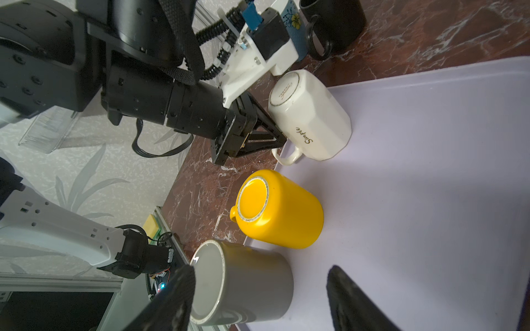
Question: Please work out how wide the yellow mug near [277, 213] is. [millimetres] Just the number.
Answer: 73

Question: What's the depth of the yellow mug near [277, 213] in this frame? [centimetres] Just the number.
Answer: 19.5

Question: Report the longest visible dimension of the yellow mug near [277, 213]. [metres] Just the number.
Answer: 0.117

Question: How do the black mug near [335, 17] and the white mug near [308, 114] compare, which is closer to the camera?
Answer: white mug

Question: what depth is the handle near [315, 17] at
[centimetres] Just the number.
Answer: 31.0

